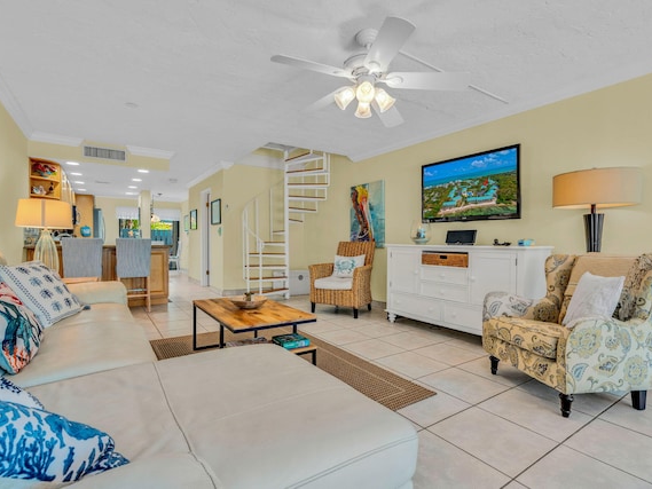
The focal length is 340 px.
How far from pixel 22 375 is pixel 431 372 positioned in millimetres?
2439

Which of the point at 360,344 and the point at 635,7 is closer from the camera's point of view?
the point at 635,7

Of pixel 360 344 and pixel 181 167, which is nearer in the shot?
pixel 360 344

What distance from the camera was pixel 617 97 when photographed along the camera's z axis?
9.42 ft

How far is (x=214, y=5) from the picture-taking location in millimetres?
2011

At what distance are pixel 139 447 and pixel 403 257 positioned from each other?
139 inches

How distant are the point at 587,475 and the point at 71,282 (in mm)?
4709

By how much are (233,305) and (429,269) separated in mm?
2148

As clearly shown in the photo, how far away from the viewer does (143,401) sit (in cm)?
115

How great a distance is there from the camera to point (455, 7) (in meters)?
2.05

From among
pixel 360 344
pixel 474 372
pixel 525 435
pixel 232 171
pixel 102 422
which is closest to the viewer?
pixel 102 422

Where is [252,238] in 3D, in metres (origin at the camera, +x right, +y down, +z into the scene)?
(-1.30, -0.10, 6.05)

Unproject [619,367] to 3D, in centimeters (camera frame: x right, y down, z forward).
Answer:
(166, 69, 199)

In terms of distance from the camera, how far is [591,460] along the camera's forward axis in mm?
1613

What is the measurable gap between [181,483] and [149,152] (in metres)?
5.60

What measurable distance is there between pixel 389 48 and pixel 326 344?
2476 millimetres

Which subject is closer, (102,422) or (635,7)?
(102,422)

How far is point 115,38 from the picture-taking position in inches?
91.6

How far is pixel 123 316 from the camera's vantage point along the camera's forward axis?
245 cm

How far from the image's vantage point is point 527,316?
257cm

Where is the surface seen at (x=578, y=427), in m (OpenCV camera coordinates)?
(1.36, 0.99, 1.89)

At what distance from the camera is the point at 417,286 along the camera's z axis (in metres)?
3.93

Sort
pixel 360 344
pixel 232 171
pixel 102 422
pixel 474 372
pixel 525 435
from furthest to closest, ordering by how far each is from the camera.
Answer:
1. pixel 232 171
2. pixel 360 344
3. pixel 474 372
4. pixel 525 435
5. pixel 102 422
